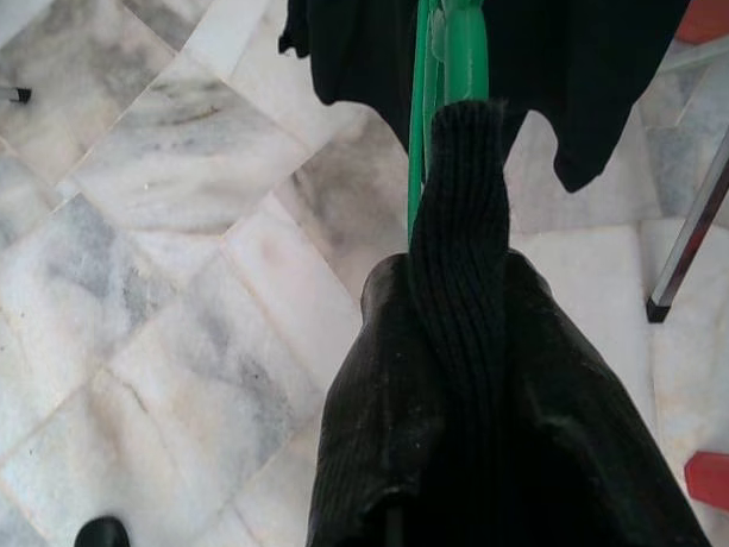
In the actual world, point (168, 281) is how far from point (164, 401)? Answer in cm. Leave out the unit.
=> 18.2
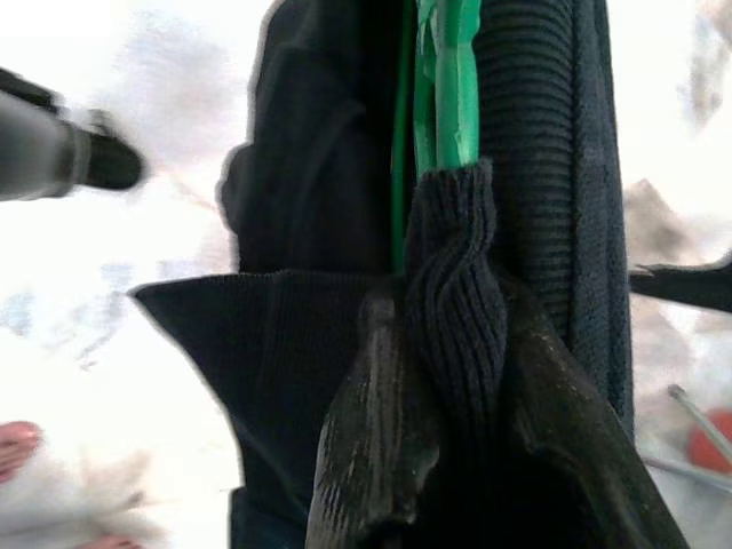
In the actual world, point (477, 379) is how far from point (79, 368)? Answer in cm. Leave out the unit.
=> 76.5
